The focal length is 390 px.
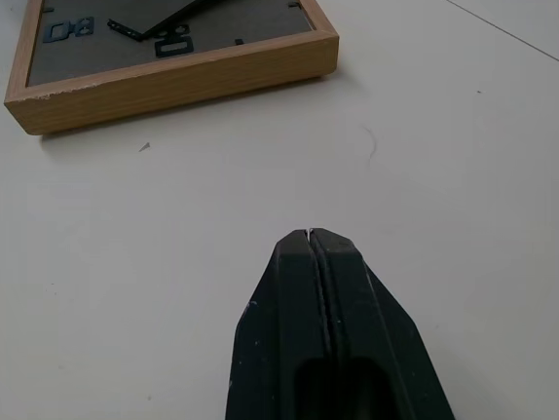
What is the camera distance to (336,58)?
203mm

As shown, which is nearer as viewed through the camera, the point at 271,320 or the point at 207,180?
the point at 271,320

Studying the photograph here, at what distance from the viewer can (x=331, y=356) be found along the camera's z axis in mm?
61

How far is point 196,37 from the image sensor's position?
0.199m

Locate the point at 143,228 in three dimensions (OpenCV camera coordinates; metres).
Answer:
(-0.057, 0.008, 0.159)

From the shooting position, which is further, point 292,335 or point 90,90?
point 90,90

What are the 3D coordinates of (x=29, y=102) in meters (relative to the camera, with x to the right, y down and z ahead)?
(-0.117, -0.050, 0.175)

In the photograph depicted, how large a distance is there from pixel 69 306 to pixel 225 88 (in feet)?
0.410

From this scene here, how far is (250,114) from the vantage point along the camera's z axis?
0.646 feet

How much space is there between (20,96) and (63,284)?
0.309 feet

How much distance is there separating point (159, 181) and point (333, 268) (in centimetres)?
12.2

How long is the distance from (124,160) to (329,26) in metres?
0.124

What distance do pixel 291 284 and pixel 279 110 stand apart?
14.3 centimetres

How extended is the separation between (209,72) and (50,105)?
7.8cm

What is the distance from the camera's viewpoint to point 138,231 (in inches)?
6.23

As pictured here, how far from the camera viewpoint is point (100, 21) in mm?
212

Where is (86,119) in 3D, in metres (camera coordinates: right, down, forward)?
(-0.098, -0.046, 0.190)

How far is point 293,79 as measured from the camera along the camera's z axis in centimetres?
20.5

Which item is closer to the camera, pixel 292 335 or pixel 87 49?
pixel 292 335

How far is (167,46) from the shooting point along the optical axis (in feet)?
0.641

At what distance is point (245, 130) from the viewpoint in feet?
0.625
